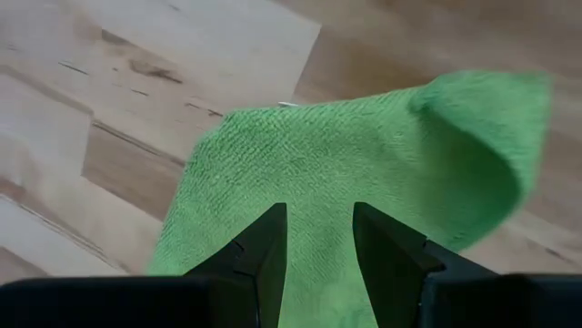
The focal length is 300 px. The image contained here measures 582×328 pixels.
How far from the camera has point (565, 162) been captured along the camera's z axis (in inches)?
4.85

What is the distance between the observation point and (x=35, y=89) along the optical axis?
0.565ft

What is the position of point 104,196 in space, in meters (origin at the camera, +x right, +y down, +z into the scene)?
(-0.120, 0.019, 0.183)

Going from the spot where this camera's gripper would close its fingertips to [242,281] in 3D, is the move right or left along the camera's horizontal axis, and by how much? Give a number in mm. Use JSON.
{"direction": "left", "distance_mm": 20}

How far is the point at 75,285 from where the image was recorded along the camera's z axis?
1.36 inches

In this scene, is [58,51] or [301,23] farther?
[58,51]

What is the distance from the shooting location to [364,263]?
0.093m

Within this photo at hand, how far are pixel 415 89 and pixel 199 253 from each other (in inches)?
5.51

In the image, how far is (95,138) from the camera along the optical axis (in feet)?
0.565

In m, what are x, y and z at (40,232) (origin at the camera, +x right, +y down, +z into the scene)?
(-0.179, 0.047, 0.204)

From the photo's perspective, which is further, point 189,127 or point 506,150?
point 189,127

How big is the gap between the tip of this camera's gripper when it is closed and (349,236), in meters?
0.044

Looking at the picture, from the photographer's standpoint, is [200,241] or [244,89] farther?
[200,241]

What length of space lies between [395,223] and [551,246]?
101 mm

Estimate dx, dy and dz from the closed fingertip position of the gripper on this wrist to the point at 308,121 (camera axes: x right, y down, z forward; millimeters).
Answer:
(-5, -38, 21)

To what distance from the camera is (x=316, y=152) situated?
13.6cm

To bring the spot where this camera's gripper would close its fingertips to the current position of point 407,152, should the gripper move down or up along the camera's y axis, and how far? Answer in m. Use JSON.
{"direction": "up", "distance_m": 0.024}

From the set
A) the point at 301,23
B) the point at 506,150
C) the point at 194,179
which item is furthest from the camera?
the point at 194,179

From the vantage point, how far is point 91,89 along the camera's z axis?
164mm

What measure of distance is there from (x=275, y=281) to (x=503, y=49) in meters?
0.124

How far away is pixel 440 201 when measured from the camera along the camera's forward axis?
12.8cm

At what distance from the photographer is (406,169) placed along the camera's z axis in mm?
128

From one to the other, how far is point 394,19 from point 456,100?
0.044m

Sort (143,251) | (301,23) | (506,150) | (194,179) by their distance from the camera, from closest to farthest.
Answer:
(506,150)
(301,23)
(194,179)
(143,251)

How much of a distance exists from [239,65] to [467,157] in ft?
0.356

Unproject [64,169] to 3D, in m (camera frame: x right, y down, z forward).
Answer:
(-0.147, 0.003, 0.184)

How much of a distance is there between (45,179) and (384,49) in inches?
8.65
